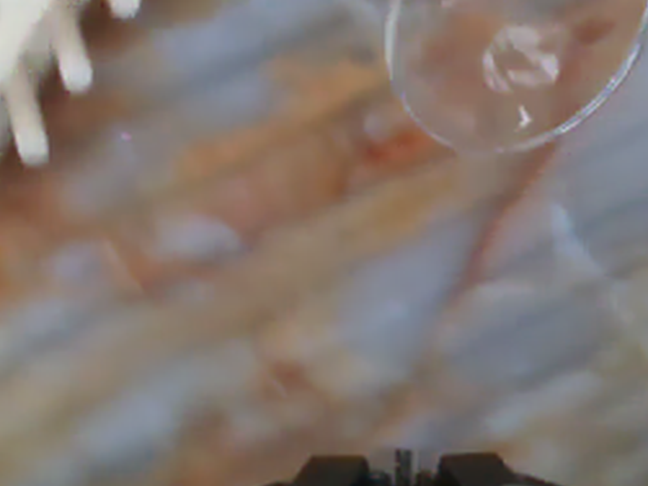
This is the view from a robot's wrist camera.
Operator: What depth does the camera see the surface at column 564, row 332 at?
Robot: Roughly 60.6 centimetres.
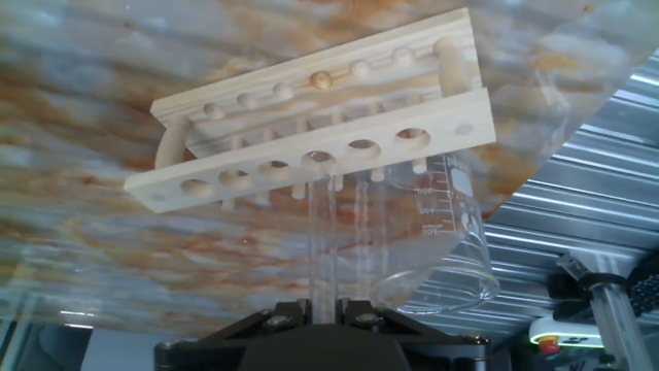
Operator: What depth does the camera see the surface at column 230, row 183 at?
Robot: Roughly 30.5 centimetres.
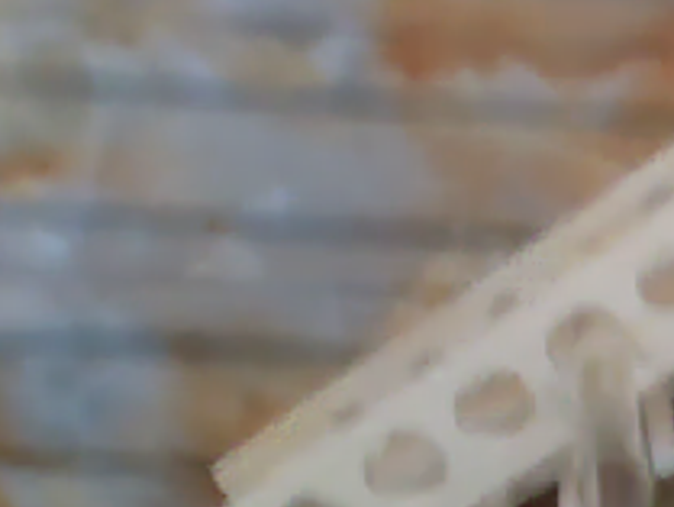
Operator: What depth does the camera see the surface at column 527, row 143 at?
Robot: Roughly 44.0 centimetres.
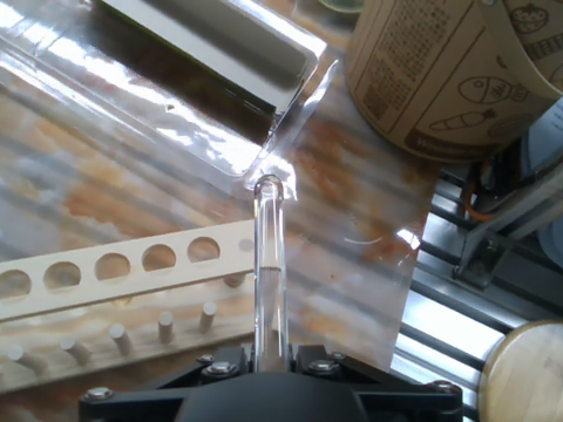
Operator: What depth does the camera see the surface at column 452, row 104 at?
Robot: Roughly 43.4 centimetres.
